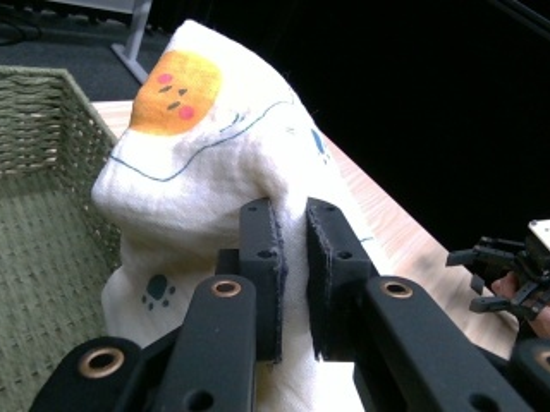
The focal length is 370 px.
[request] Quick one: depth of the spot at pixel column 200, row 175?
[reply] The camera is 118 mm from the spot at pixel column 200, row 175.
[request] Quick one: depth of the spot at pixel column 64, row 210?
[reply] The camera is 343 mm from the spot at pixel column 64, row 210.
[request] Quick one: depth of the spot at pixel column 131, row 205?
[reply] The camera is 118 mm from the spot at pixel column 131, row 205.
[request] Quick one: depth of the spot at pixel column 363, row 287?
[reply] The camera is 73 mm from the spot at pixel column 363, row 287.
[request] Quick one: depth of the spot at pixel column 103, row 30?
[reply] The camera is 2014 mm from the spot at pixel column 103, row 30.
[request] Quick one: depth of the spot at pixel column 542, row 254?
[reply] The camera is 491 mm from the spot at pixel column 542, row 254.
